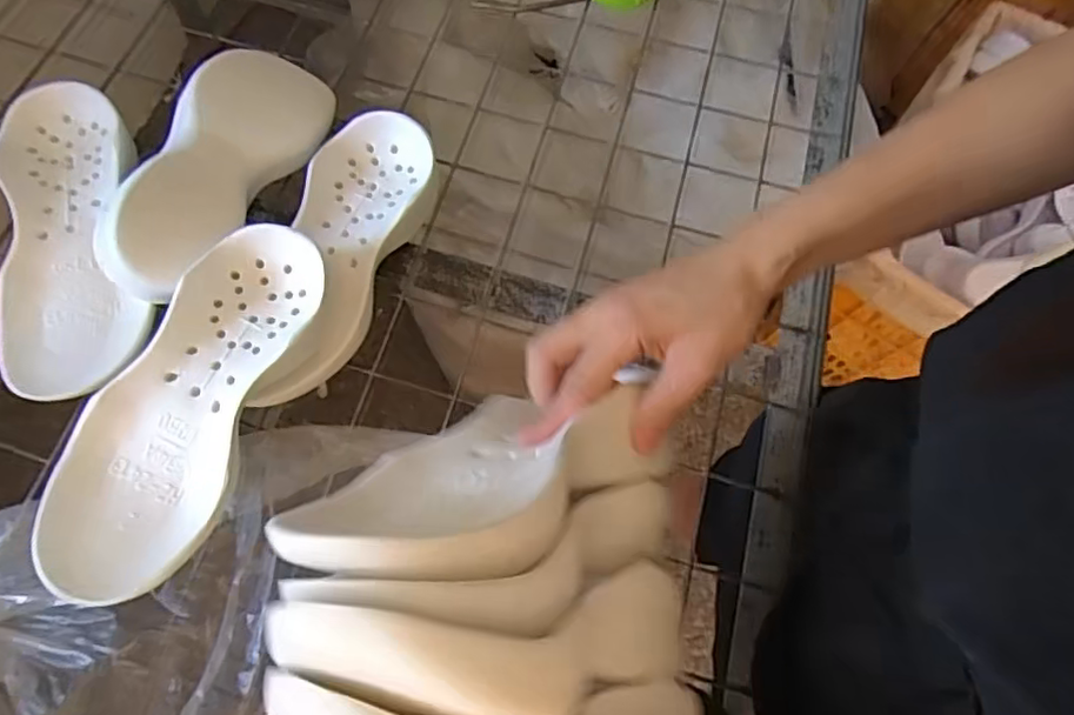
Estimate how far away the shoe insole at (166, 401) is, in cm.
45.6
